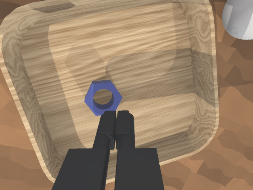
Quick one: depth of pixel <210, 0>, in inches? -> Close to 7.1 in.
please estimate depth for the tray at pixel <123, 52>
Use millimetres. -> About 172 mm.
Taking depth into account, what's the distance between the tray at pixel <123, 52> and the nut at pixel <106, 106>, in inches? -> About 2.3 in apart.
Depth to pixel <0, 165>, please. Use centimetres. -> Its depth is about 17.6 cm.
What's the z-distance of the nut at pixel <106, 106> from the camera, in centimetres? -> Its depth is about 17.0 cm.
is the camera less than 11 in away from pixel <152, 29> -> Yes
